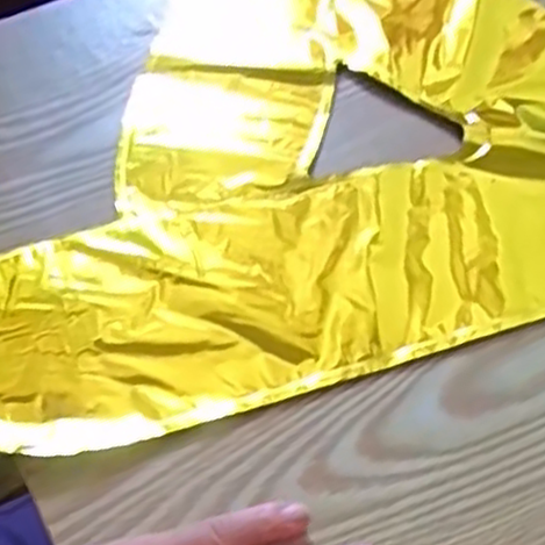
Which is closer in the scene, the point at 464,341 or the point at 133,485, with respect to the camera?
the point at 133,485

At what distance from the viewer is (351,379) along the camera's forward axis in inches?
13.57

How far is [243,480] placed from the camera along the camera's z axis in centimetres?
31.8

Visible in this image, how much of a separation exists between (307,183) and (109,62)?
128 millimetres

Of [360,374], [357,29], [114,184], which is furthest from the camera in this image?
[357,29]

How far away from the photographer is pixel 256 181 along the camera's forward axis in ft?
1.319

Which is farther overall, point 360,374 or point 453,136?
point 453,136

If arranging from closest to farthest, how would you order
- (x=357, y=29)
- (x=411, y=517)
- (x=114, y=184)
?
(x=411, y=517) < (x=114, y=184) < (x=357, y=29)

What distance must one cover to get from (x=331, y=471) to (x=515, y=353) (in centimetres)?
9.7

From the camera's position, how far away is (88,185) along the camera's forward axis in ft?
1.309

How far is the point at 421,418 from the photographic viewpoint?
0.336 m

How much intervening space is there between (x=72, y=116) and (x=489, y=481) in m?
0.263

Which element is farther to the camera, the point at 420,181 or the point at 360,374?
the point at 420,181

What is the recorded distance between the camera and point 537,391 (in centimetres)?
34.6

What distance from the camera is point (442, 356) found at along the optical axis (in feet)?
1.156

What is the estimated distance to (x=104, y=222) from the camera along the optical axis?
0.383 meters

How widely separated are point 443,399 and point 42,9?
30.0 cm

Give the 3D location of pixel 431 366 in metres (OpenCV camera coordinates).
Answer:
(0.067, 0.040, 0.350)

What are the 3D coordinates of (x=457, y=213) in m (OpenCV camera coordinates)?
(0.084, -0.026, 0.390)

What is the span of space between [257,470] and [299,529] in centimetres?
3.3

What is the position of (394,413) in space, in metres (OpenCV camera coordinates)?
(0.050, 0.057, 0.336)

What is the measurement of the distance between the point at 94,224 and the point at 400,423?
16.3 centimetres

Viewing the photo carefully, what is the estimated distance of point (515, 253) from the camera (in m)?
0.379
